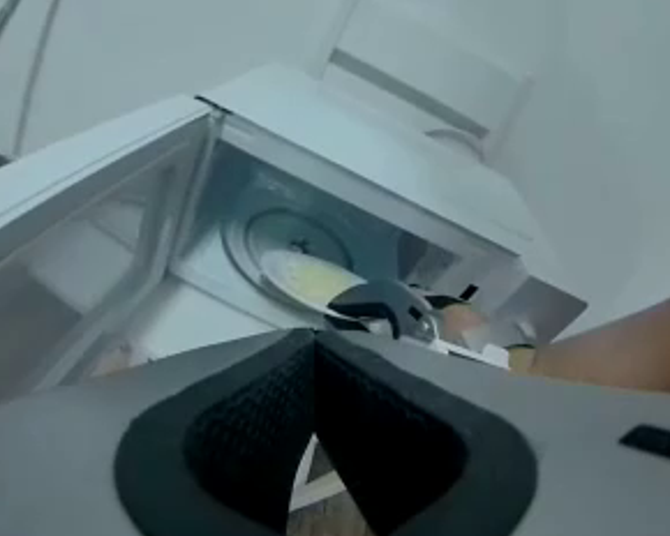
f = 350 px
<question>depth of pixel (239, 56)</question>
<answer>The depth is 538 mm.</answer>
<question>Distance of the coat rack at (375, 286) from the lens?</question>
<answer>I can't spot any coat rack.</answer>
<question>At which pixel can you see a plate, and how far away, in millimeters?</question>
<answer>(301, 276), 460 mm</answer>
